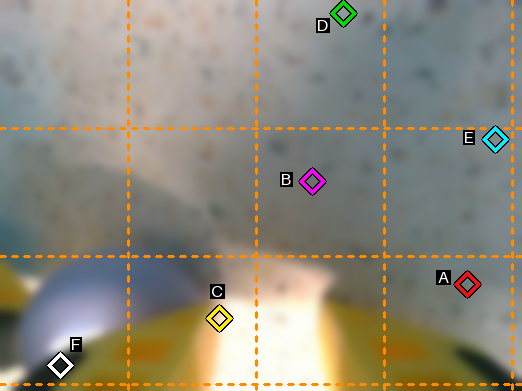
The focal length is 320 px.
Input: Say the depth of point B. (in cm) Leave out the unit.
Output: 7.7
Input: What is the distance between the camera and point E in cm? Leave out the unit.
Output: 6.2
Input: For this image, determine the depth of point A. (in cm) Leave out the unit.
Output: 7.5
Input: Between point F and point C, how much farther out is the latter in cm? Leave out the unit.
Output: 4.8
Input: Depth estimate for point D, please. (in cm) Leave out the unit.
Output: 6.1
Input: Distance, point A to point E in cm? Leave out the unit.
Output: 3.5
